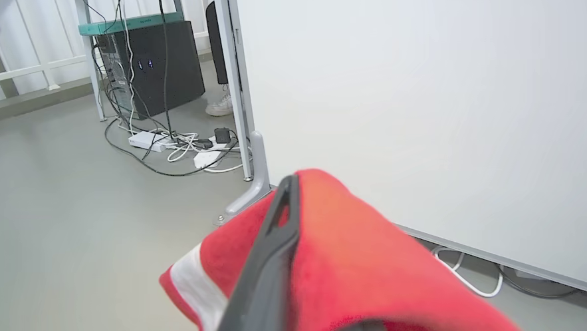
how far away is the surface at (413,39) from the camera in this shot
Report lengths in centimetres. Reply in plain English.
The estimated depth of the surface at (413,39) from the camera is 57.3 centimetres.

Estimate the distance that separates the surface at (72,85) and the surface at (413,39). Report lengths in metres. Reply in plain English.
Going straight from the surface at (72,85) to the surface at (413,39) covers 2.846 metres.

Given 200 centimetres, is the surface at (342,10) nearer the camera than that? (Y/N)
Y

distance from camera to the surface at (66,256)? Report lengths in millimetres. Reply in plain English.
The z-distance from the camera to the surface at (66,256) is 910 millimetres.

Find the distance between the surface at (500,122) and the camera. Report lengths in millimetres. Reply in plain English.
From the lens, the surface at (500,122) is about 545 millimetres away.

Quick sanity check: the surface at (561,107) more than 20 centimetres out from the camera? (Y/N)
Y

